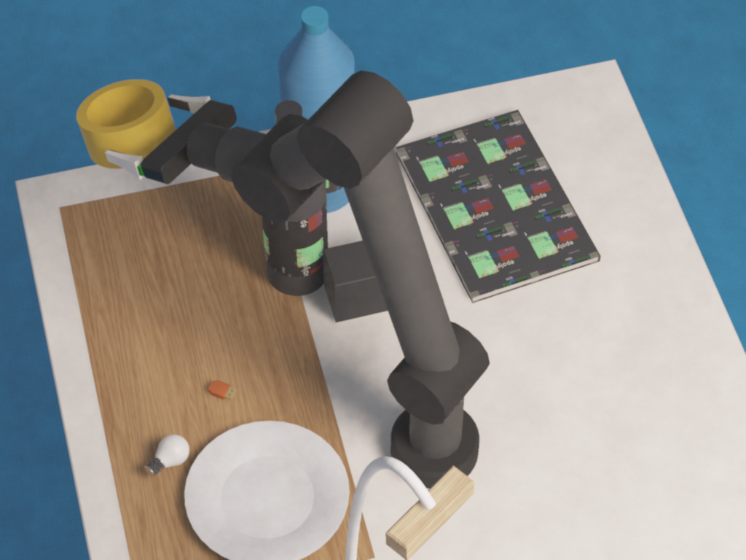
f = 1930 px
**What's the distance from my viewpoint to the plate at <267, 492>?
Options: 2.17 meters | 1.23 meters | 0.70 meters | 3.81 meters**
2.17 meters

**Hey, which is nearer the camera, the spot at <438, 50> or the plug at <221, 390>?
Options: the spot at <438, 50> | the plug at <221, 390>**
the plug at <221, 390>

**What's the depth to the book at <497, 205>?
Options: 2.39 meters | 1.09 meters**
2.39 meters

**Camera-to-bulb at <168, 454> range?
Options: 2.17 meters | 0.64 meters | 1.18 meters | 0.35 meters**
2.17 meters

